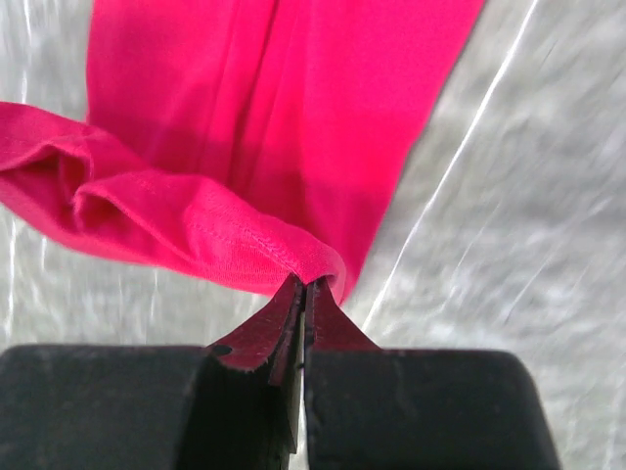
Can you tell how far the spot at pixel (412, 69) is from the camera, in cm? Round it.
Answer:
about 21 centimeters
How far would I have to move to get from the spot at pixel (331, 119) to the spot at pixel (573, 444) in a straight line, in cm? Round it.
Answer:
about 26 centimeters
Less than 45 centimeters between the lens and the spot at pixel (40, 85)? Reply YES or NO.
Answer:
YES
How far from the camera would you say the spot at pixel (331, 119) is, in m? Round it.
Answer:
about 0.22 meters
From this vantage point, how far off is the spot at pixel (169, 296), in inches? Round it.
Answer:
about 11 inches
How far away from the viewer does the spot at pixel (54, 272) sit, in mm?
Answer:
about 312 millimeters
